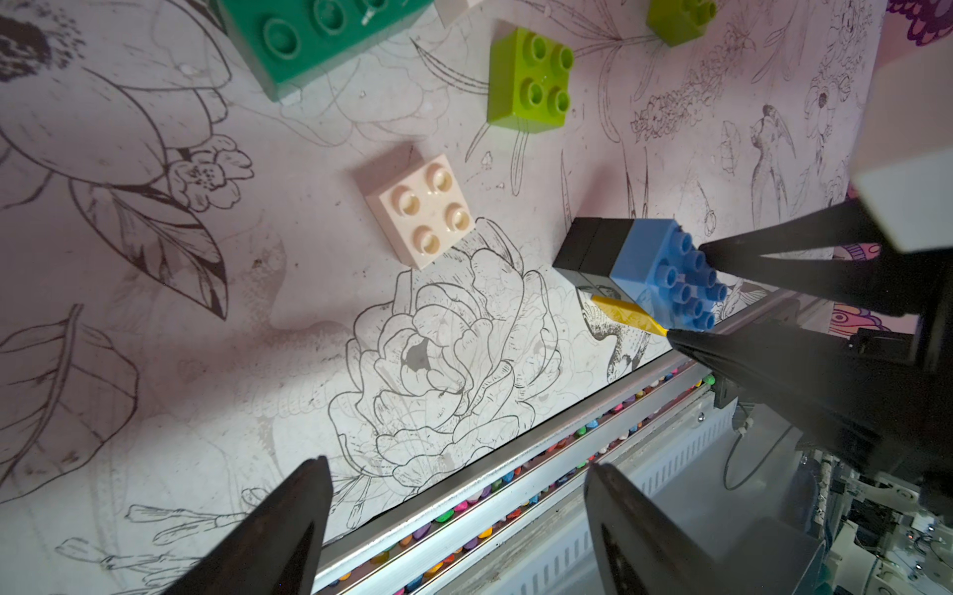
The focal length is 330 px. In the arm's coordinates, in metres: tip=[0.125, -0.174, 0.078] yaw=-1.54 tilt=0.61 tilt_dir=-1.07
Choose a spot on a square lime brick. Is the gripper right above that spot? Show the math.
Square lime brick: at (531, 63)
Where the gripper would land: (380, 381)
Gap right in the image ≈ 0.063 m
Gap up in the image ≈ 0.128 m
Image right, in the arm's axes = (cos(yaw), sin(yaw)) = (cos(-1.54), sin(-1.54)) = (0.031, -1.000)
Image up, in the arm's axes = (-sin(yaw), cos(yaw)) = (1.000, 0.031)
Move = gap right × image right + gap up × image up = 0.063 × (0.031, -1.000) + 0.128 × (1.000, 0.031) = (0.130, -0.059) m
New position = tip + move = (0.125, -0.174) + (0.130, -0.059) = (0.255, -0.233) m
Length of the move = √(0.130² + (-0.059)²) = 0.143 m
Lined up (within 0.02 m)? 0.143 ≥ 0.02, so no
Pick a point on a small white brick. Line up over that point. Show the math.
Small white brick: at (418, 207)
Where the gripper would land: (380, 381)
Gap right in the image ≈ 0.010 m
Gap up in the image ≈ 0.073 m
Image right, in the arm's axes = (cos(yaw), sin(yaw)) = (cos(-1.54), sin(-1.54)) = (0.031, -1.000)
Image up, in the arm's axes = (-sin(yaw), cos(yaw)) = (1.000, 0.031)
Move = gap right × image right + gap up × image up = 0.010 × (0.031, -1.000) + 0.073 × (1.000, 0.031) = (0.073, -0.008) m
New position = tip + move = (0.125, -0.174) + (0.073, -0.008) = (0.198, -0.182) m
Length of the move = √(0.073² + (-0.008)²) = 0.073 m
Already lined up (within 0.02 m)? 0.073 ≥ 0.02, so no
